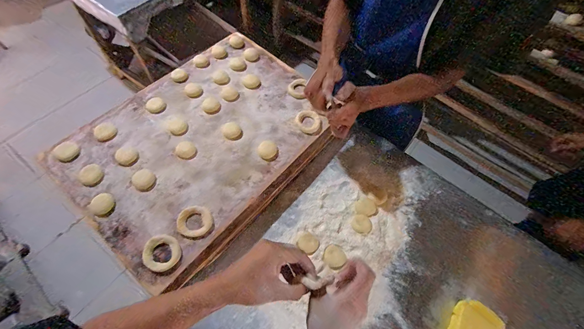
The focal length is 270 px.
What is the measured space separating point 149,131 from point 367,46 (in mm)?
568

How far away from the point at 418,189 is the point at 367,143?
6.88 inches

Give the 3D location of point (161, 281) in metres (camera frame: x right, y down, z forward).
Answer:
(-0.237, 0.211, 0.487)

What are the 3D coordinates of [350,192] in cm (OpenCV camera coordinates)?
(14.3, 6.9, 65.6)

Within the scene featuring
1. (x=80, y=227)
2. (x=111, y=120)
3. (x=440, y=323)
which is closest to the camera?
(x=440, y=323)

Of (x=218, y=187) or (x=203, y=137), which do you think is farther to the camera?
(x=203, y=137)

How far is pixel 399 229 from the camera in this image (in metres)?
0.620

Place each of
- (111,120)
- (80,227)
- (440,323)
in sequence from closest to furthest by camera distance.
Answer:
(440,323) → (111,120) → (80,227)

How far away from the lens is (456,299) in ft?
1.809

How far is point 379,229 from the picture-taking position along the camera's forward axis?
0.605 meters

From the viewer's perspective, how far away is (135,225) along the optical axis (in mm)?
529

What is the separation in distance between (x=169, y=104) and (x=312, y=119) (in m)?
0.363

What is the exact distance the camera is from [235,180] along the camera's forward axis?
58.9cm

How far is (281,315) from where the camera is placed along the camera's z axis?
0.520m

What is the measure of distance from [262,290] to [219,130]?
1.351 feet

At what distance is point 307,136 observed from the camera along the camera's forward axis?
0.657m

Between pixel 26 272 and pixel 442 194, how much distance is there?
190.7 cm

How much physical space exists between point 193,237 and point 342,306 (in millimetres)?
313

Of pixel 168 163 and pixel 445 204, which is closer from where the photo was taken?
pixel 168 163

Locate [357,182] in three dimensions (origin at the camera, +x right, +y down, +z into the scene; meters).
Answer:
(0.164, 0.045, 0.671)

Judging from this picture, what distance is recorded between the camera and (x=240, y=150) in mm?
625

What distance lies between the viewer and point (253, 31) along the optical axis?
1.926 meters

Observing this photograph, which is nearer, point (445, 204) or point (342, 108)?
point (342, 108)
